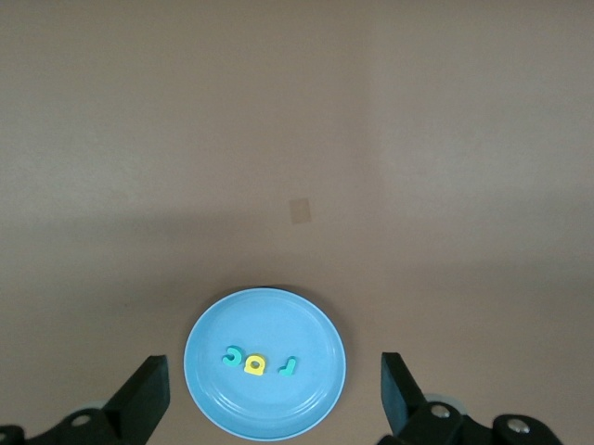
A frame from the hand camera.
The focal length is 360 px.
- Estimate how far from the lens the brown worktop at pixel (186, 140) is.
- 17.0 in
- From where this photo was taken, how far away is the blue plate at pixel (264, 364)?
- 17.8 in
- How far from the camera would you say the point at (184, 340) is?
- 18.2 in
- What's the camera depth reading for the point at (462, 125)?
- 16.7 in
